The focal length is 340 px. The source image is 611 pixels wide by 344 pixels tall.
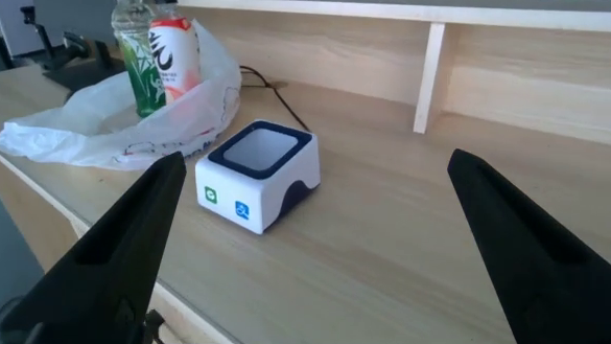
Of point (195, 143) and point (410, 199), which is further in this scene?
point (195, 143)

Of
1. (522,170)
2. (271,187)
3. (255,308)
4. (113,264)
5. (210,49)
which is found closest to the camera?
(113,264)

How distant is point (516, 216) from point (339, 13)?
48.3 centimetres

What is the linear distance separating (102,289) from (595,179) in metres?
0.51

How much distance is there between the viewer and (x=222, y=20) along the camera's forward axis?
779mm

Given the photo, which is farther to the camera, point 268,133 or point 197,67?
point 197,67

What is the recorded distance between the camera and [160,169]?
0.347 ft

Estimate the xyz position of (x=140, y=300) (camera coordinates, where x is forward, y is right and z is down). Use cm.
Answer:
(8.3, -4.1, 3.2)

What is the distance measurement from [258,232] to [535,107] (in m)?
0.43

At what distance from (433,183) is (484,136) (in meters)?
0.15

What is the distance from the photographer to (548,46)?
451mm

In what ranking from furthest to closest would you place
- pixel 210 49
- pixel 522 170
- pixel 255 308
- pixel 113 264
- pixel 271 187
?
pixel 210 49 → pixel 522 170 → pixel 271 187 → pixel 255 308 → pixel 113 264

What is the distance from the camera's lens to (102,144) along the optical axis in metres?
0.41

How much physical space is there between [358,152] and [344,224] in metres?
0.15

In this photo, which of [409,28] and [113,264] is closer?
[113,264]

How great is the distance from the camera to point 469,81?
533mm

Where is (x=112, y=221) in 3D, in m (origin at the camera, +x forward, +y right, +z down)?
(0.084, -0.048, 0.012)

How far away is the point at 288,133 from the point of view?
38.6cm

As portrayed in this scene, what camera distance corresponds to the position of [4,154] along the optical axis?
50.2 centimetres

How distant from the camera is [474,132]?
0.52 meters

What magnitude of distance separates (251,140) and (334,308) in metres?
0.20

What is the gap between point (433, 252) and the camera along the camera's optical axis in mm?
317

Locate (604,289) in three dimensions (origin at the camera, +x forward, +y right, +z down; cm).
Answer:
(7.1, 6.0, 2.4)
